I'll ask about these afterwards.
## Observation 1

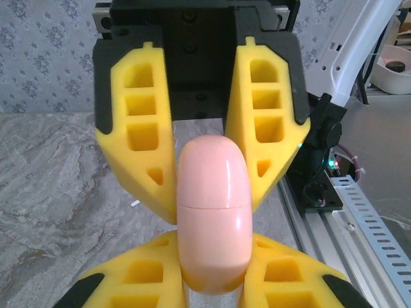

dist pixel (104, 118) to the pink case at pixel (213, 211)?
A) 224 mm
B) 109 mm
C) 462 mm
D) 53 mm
D
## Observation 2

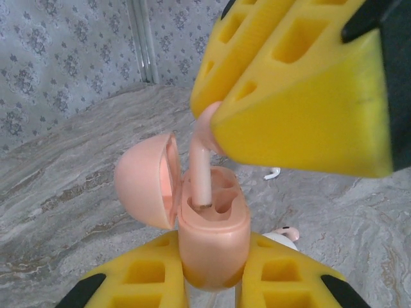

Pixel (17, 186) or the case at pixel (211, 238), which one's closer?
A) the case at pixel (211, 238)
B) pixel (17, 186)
A
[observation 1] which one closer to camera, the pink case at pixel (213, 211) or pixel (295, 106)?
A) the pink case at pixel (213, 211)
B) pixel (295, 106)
A
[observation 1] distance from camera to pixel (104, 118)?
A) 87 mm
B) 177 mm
A
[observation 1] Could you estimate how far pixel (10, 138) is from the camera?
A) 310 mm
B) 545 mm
B
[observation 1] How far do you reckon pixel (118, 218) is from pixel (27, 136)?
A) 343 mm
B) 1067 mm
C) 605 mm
A
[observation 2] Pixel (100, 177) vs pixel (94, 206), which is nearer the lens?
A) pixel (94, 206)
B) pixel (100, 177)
A
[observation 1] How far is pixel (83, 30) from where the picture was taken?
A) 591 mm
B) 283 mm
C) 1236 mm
A
